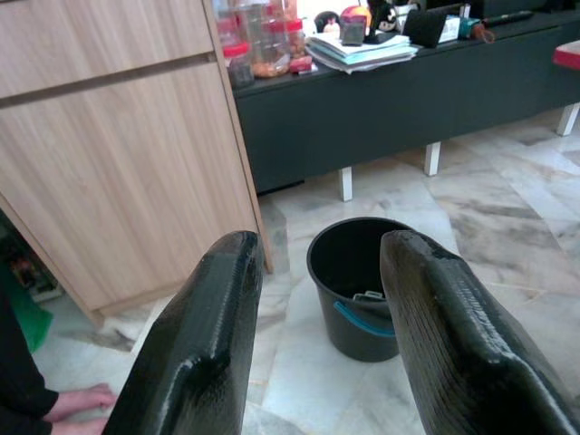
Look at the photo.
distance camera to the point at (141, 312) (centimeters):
111
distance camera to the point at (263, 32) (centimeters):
104
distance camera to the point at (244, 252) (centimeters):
8
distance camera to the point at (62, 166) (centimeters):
81
